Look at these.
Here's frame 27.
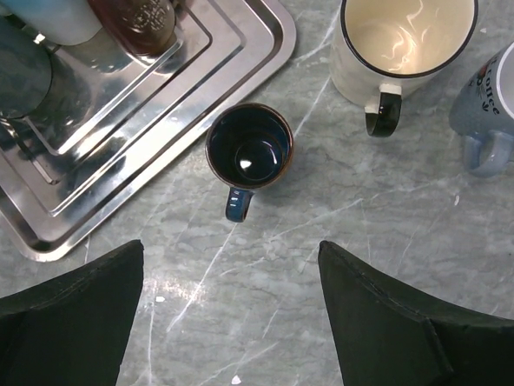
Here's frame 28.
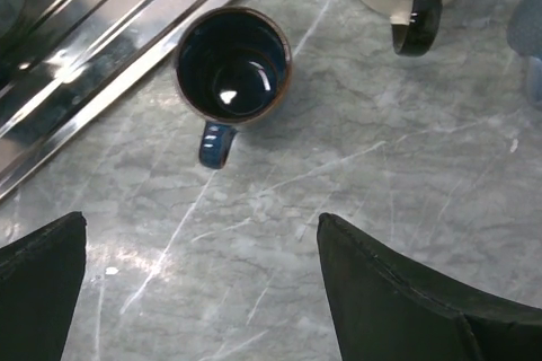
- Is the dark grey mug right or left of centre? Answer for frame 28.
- right
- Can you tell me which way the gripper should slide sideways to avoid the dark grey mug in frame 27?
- left
